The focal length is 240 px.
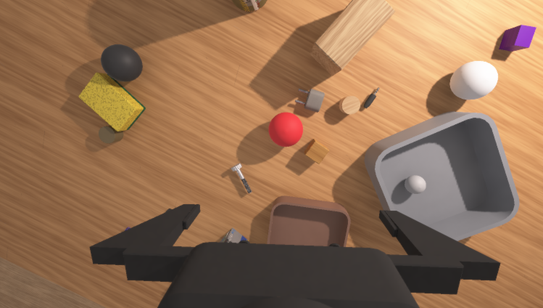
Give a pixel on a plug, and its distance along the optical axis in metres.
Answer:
(312,99), 0.392 metres

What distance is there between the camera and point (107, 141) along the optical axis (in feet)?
1.415

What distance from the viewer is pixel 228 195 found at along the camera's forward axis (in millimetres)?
458

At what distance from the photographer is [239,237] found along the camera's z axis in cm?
45.9

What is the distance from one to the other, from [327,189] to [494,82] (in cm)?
29.4

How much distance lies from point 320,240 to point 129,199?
375mm

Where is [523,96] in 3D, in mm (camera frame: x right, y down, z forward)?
(414, -93, 382)

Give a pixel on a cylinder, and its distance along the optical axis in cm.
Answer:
(349,104), 38.3 cm

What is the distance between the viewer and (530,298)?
0.453 metres

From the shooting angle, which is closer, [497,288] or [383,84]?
[383,84]

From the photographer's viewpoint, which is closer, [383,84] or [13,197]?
[383,84]

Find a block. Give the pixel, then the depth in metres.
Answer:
[351, 30], 0.313 metres

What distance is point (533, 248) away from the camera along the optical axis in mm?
432

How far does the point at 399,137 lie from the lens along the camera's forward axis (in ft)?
1.255

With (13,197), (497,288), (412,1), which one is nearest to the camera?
(412,1)

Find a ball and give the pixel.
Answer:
[285, 129]

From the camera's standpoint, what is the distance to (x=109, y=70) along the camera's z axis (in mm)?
375

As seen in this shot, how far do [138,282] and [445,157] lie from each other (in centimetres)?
64.2

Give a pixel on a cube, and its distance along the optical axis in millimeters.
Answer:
[316,151], 398 millimeters

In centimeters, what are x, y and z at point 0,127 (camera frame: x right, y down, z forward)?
(-50.6, -4.9, 46.6)

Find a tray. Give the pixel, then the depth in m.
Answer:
(307, 222), 0.454 m

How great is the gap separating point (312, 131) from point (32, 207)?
22.48 inches

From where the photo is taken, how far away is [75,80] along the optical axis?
1.430ft
